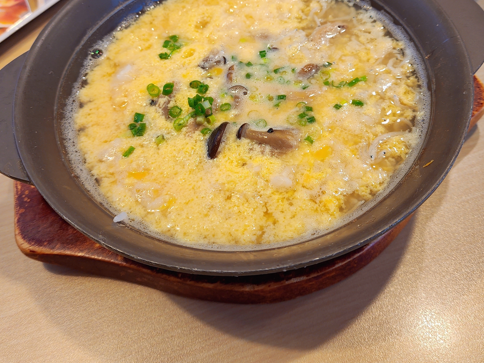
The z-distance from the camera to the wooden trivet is 8.4 in.
